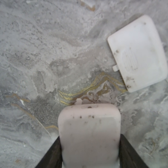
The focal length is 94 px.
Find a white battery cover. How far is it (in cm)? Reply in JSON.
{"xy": [137, 53], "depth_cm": 7.4}
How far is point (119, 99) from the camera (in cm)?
8.9
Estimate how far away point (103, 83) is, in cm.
8.7
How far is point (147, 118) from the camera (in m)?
0.090
